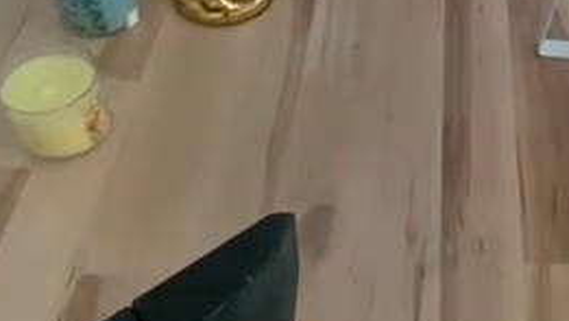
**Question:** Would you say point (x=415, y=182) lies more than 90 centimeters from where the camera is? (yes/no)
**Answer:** no

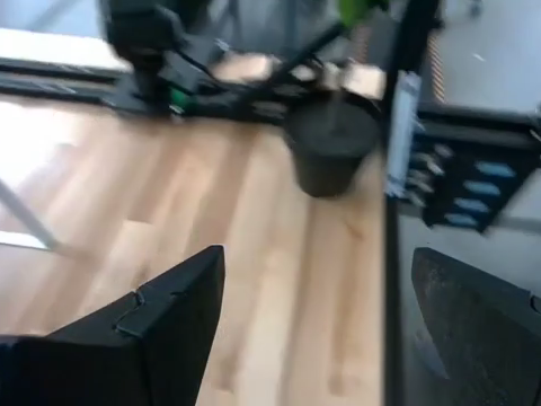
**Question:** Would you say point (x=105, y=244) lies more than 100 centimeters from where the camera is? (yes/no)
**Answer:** no

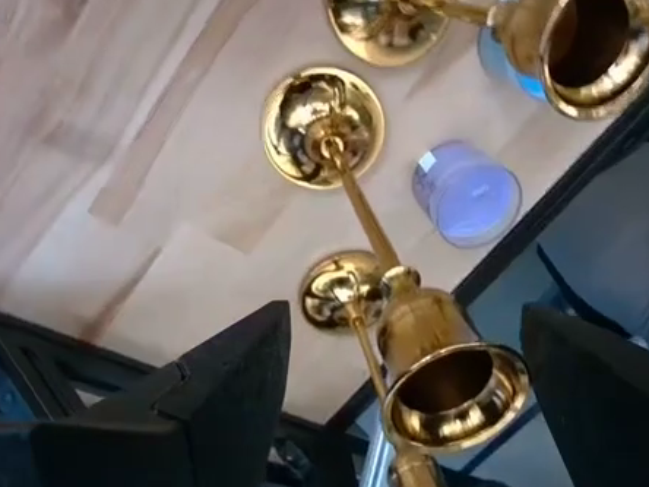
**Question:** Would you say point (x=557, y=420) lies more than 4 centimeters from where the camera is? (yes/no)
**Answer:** yes

